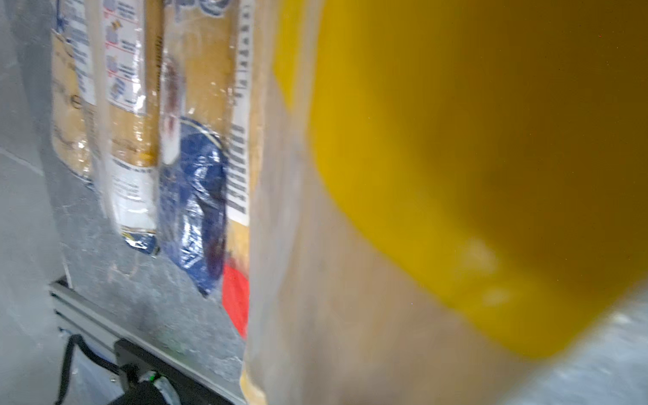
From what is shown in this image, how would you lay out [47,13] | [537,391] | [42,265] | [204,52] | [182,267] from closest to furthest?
[537,391] → [204,52] → [182,267] → [47,13] → [42,265]

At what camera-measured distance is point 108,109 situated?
0.179 metres

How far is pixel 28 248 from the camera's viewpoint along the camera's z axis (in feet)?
1.355

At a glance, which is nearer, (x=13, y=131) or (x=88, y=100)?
(x=88, y=100)

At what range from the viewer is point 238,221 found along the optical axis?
0.506ft

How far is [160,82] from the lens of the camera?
16.2 cm

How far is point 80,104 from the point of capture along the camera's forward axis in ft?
0.697

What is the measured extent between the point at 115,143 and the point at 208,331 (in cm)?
15.3

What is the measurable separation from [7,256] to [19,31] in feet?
0.940

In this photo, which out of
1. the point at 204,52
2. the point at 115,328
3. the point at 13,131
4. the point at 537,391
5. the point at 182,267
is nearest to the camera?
the point at 537,391

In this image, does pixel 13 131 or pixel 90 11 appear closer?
pixel 90 11

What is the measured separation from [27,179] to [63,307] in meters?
0.186

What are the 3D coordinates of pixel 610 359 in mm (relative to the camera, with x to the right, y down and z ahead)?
(108, 56, 108)

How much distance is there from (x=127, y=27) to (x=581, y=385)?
261 millimetres

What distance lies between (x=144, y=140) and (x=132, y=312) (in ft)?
0.710

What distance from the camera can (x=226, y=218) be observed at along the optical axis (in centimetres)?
17.1

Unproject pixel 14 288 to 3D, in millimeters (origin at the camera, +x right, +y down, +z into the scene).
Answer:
(-457, 119, 401)

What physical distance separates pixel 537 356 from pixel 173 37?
216 millimetres

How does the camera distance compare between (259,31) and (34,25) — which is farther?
(34,25)

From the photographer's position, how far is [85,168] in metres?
0.233

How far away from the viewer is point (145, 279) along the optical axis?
0.902 feet

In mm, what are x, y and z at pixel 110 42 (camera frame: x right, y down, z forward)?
(-119, -83, 161)

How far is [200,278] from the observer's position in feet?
0.584
